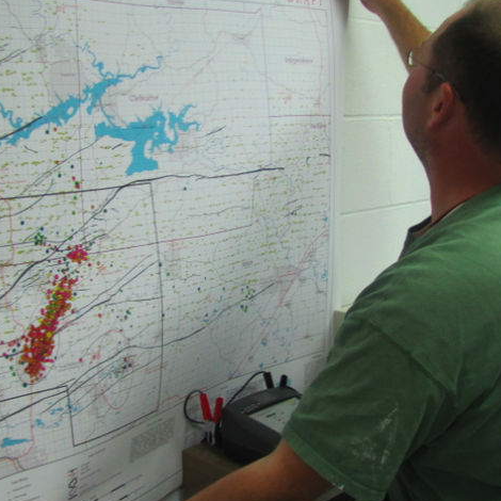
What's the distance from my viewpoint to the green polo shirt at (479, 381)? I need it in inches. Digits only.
35.7
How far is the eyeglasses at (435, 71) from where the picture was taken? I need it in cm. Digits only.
107.5
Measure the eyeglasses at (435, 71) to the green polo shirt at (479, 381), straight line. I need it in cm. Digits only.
42.2
